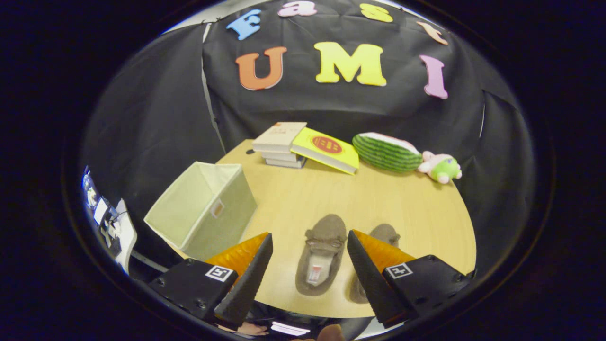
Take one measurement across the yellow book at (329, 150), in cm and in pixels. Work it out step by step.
Real span ≈ 26.9 cm
Endpoints: (295, 137), (358, 162)
Span in pixels = √((358 - 295)² + (162 - 137)²) = 68 px
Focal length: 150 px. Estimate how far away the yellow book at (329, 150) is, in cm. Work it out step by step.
Depth = focal length × real span / span in pixels = 150 × 26.9 / 68 = 59.3 cm
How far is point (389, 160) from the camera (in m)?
0.53
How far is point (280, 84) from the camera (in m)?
0.66
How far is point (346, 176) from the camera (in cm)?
57.9
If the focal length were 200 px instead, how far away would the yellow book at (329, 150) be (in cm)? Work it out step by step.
Depth = focal length × real span / span in pixels = 200 × 26.9 / 68 = 79.1 cm
